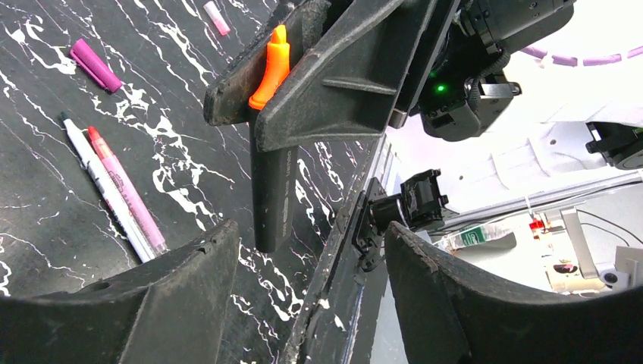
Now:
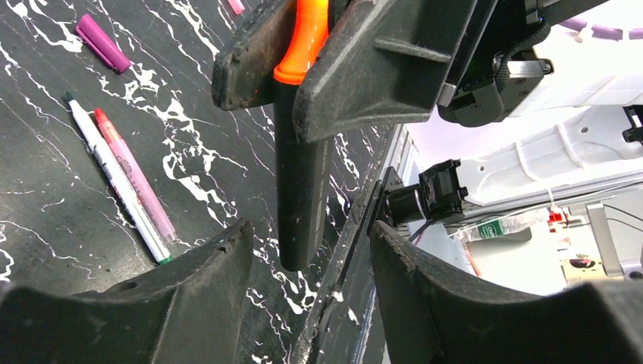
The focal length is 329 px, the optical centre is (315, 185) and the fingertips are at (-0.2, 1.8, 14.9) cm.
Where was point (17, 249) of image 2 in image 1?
[14, 260]
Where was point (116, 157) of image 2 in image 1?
[108, 172]
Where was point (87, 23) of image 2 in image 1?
[81, 47]
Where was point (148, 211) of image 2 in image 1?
[139, 222]
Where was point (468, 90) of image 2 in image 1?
[445, 111]
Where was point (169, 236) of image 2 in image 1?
[159, 247]
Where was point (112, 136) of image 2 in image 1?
[104, 152]
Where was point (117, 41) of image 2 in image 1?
[109, 63]
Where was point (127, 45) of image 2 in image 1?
[118, 67]
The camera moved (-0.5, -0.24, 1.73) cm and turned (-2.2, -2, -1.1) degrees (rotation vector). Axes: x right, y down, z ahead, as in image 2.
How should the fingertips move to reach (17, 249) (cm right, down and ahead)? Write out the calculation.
Same point in image 1: (14, 260)
Lens distortion: small
With the camera's turn undone = (14, 260) rotated by (2.2, 2, 1.1) degrees = (35, 239)
Shift in x = 35 − 17 = 18 px
Pixels from centre = 35 − 315 = -280 px
Depth = (focal length × move right − pixels from centre × move ahead) ÷ shift = (329 × (-0.5) − (-280) × 1.73) ÷ 18 = (-164.5 − (-484.4)) ÷ 18 = 319.9 ÷ 18 = 17.8 cm
Right of the camera ≈ -16.4 cm
Down from the camera ≈ 3.5 cm
From the fingertips = (right, down, depth) − fingertips = (-16.4, 3.5, 17.8) − (-0.2, 1.8, 14.9) = (-16.2, 1.7, 2.9) cm
Would closing now pinch that exact spot? no
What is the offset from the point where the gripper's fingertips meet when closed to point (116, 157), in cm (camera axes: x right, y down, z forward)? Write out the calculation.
Same point in image 1: (108, 172)
Lens distortion: small
With the camera's turn undone = (108, 172) rotated by (2.2, 2, 1.1) degrees = (124, 156)
Shift in x = 124 − 116 = 8 px, too small to triangulate
Depth ≈ 22.6 cm
Right of the camera ≈ -13.9 cm
Down from the camera ≈ -1.9 cm
From the fingertips = (right, down, depth) − fingertips = (-13.9, -1.9, 22.6) − (-0.2, 1.8, 14.9) = (-13.7, -3.7, 7.7) cm
Would closing now pinch that exact spot? no
